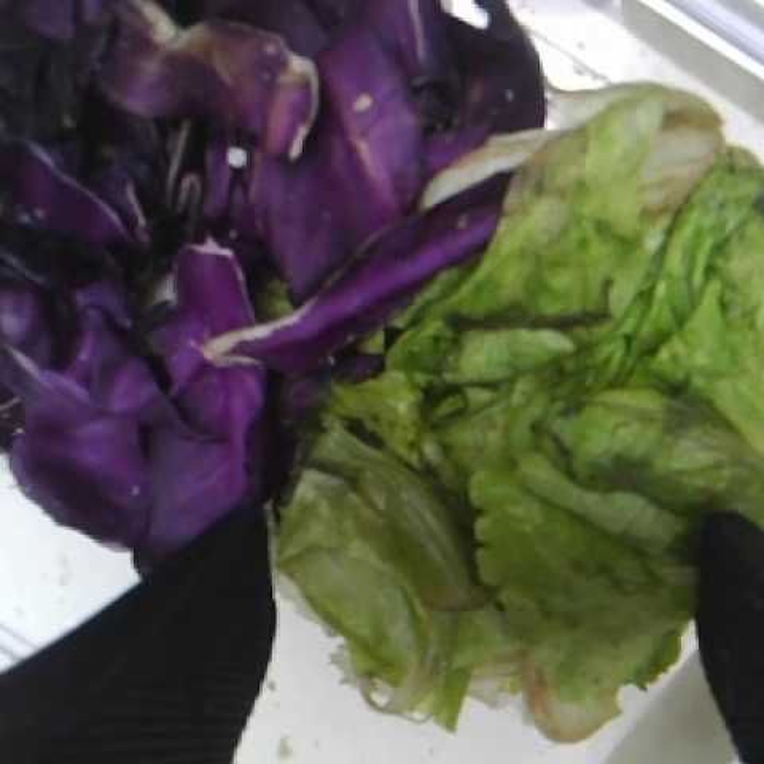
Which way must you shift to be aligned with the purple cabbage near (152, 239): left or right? Should be left.
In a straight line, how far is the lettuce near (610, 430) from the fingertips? 1 in.
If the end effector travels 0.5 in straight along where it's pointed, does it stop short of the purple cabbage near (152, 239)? Yes
